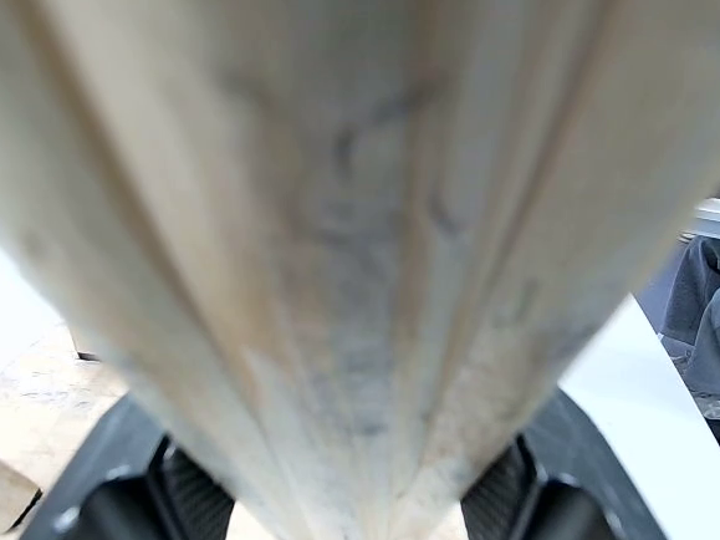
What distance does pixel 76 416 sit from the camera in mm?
200

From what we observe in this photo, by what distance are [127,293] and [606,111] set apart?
2.01 inches

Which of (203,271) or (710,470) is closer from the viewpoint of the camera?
(203,271)

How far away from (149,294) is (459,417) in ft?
0.146

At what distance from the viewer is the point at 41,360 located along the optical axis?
0.233 meters

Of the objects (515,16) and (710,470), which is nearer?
(515,16)

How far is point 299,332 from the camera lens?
4.4 centimetres

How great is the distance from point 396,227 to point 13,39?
3.7 cm

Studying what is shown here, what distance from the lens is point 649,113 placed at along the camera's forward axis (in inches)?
1.36

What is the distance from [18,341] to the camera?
246 millimetres

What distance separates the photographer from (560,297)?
0.044 meters

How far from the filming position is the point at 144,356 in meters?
0.047

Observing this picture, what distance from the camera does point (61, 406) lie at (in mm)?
205

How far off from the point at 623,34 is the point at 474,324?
0.098 ft

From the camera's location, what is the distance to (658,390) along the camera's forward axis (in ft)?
0.898

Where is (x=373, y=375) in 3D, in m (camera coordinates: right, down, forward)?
(0.002, 0.014, 0.048)

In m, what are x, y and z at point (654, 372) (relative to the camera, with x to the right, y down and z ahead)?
(0.229, 0.080, 0.291)

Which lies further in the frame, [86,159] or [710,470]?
[710,470]

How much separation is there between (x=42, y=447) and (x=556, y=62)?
254 millimetres

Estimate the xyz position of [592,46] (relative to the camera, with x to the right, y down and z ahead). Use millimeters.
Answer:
(19, -18, 32)

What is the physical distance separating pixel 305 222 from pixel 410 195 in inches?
0.42
